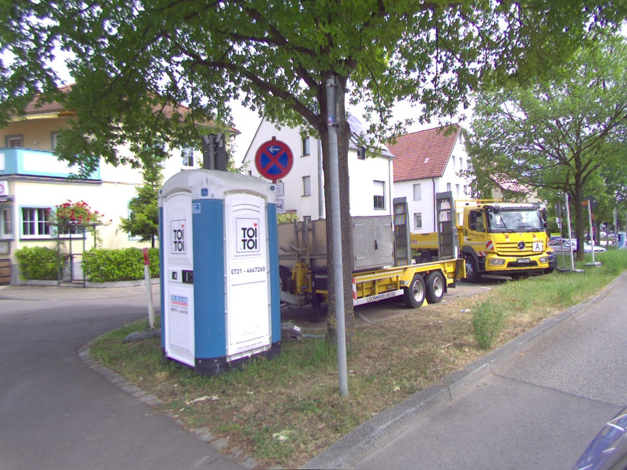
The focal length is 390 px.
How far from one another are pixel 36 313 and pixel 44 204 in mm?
7661

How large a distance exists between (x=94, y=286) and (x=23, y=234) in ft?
12.2

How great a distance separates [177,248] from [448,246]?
343 inches

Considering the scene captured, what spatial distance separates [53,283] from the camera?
14.3 m

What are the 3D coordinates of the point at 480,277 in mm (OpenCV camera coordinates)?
(5869, 1427, 13767)

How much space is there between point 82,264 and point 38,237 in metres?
2.73

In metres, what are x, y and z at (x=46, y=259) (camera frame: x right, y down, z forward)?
(-9.85, 0.85, 14.23)

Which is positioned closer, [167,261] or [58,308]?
[167,261]

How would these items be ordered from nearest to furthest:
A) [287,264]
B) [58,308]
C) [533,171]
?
[287,264]
[58,308]
[533,171]

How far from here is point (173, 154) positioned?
25.5 ft

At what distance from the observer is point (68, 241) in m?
15.6

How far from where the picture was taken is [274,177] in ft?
19.2

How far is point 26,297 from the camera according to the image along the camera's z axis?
12409 millimetres

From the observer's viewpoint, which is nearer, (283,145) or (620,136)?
(283,145)

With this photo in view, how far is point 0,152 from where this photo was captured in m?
14.6

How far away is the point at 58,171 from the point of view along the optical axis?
610 inches

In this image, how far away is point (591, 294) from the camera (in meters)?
8.93

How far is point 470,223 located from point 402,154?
1226 inches

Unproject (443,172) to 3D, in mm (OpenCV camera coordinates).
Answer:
(12579, -5791, 37738)

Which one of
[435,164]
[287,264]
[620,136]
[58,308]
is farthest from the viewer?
[435,164]

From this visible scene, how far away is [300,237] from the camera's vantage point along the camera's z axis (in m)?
8.27

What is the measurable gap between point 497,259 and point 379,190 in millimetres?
19226

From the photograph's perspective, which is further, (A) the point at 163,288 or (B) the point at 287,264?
(B) the point at 287,264
